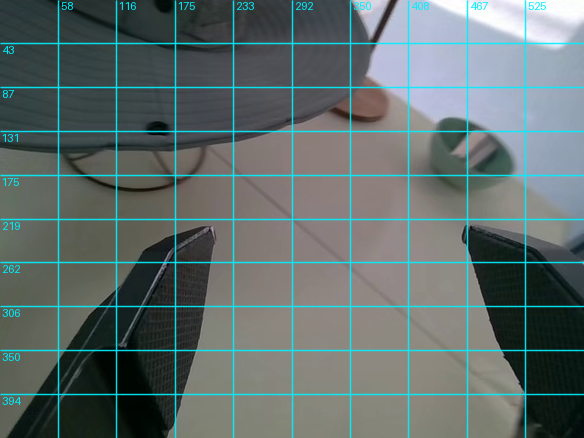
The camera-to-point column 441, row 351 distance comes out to 36.2 cm.
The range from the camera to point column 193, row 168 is 43.6 cm.
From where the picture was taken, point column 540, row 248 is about 7.5 cm away.
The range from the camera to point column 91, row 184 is 37.9 cm.
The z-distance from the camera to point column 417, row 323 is 37.6 cm.
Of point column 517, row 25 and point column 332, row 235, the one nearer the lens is point column 332, row 235.
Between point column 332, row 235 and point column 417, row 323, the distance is 13.2 cm.
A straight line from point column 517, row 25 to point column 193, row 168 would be 68.9 cm long.
